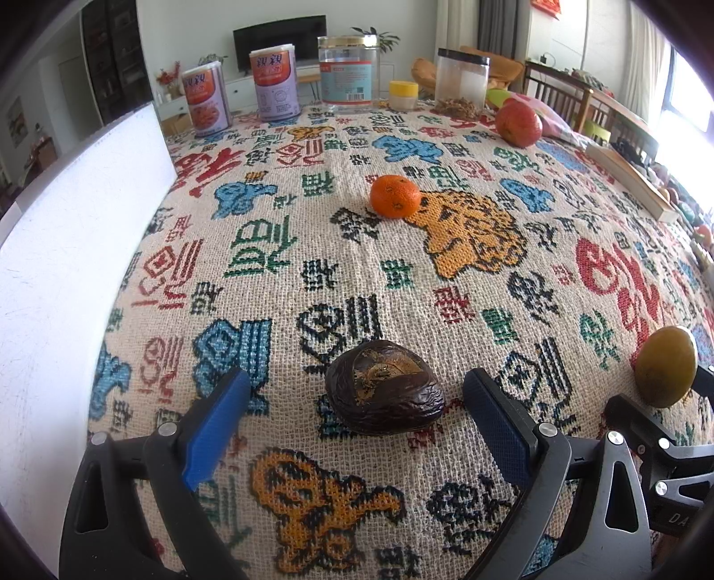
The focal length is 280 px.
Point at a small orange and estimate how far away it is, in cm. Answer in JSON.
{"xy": [395, 198], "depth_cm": 16.4}
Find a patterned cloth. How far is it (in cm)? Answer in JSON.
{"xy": [526, 268], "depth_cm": 15.2}
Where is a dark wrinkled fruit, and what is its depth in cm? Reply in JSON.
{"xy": [383, 389], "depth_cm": 8.5}
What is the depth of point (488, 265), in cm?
15.3
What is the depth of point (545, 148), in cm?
29.9
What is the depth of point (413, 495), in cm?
8.3
